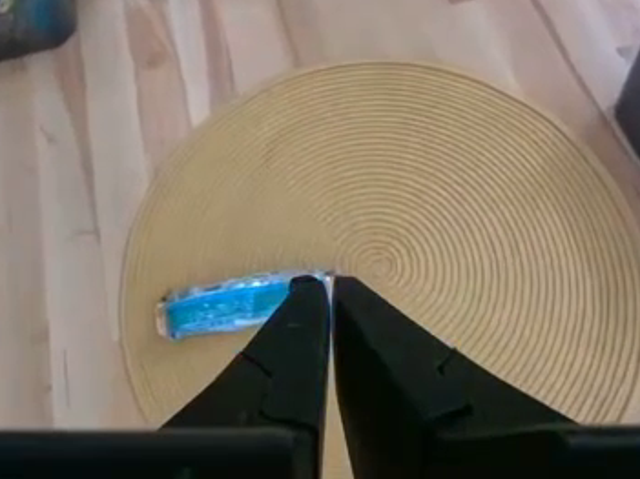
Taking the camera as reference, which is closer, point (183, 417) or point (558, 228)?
point (183, 417)

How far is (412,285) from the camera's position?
42.3 cm

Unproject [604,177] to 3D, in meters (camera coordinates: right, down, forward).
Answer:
(0.208, -0.046, 0.446)

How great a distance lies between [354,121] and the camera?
476 millimetres

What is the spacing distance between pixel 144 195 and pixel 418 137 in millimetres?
220

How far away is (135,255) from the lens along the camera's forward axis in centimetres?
44.3

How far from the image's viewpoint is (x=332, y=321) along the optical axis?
0.091 meters

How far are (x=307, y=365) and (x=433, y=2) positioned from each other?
508mm

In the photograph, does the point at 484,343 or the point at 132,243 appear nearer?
the point at 484,343

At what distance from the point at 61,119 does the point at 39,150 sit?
33mm

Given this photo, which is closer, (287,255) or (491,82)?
(287,255)

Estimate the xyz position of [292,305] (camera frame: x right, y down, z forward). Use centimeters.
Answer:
(-0.4, 1.0, 9.1)

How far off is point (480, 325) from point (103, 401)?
0.262m

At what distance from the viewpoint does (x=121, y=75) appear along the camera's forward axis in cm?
50.8

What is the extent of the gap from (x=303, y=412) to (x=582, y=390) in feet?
1.239

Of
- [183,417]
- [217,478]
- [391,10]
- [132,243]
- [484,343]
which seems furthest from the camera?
[391,10]

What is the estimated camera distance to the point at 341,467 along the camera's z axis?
38.2 cm

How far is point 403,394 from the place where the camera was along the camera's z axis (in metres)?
0.066

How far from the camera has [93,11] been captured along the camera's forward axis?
21.20 inches

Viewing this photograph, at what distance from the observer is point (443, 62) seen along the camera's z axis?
0.492 m

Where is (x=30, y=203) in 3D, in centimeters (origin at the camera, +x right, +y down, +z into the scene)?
(-23.5, -2.9, 46.6)

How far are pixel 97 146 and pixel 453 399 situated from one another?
47.3 centimetres

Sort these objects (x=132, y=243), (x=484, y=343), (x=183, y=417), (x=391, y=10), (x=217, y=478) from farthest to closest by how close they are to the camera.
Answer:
1. (x=391, y=10)
2. (x=132, y=243)
3. (x=484, y=343)
4. (x=183, y=417)
5. (x=217, y=478)
